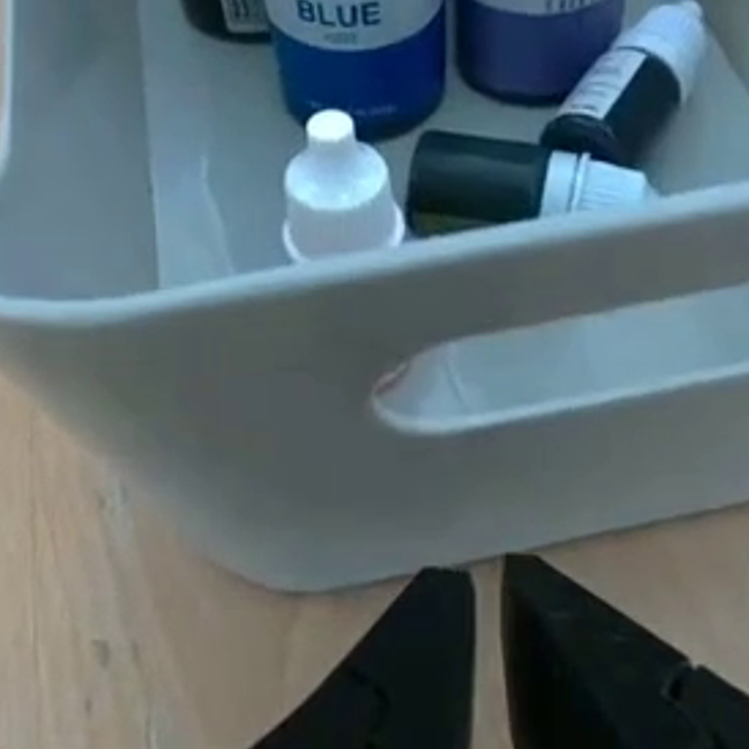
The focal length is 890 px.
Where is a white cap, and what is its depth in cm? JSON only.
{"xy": [345, 214], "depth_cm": 12.0}
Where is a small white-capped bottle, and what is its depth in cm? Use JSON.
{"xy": [635, 86], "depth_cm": 16.3}
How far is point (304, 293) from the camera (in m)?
0.068
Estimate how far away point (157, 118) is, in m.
0.190
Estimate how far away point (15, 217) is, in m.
0.105
